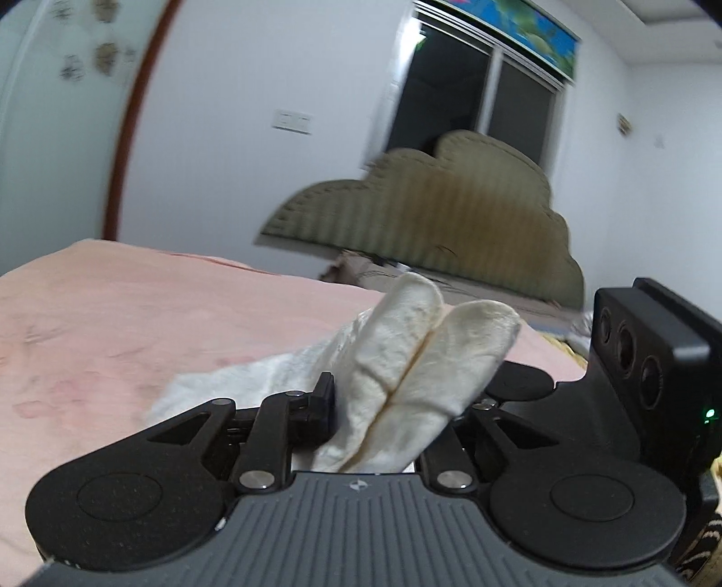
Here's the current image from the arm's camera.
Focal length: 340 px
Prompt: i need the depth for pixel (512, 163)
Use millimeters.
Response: 1639 millimeters.

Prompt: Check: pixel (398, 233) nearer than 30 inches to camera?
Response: nope

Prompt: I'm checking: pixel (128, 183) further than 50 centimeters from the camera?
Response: yep

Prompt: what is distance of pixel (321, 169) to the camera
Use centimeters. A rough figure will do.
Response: 149 centimeters or so.

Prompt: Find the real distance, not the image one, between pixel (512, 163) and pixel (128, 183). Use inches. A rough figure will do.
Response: Roughly 79 inches.

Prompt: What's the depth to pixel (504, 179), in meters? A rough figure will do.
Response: Estimated at 1.66 meters.

